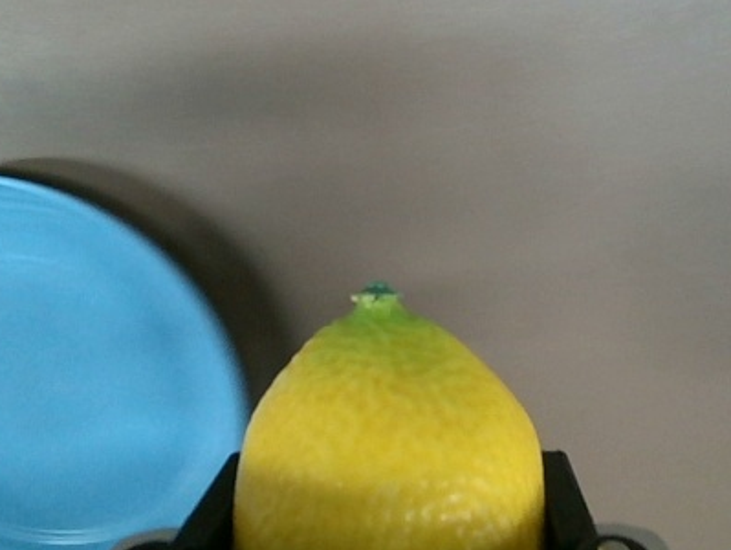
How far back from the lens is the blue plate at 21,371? about 32 centimetres
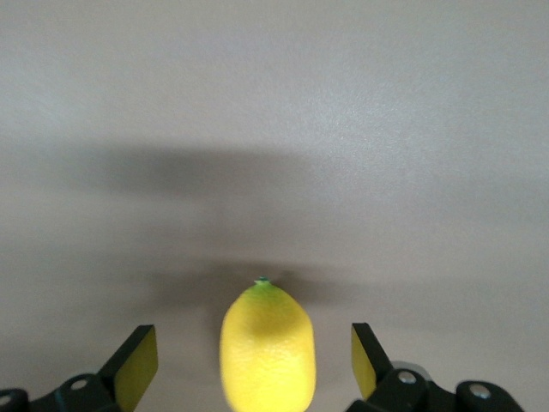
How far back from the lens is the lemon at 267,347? about 18 centimetres
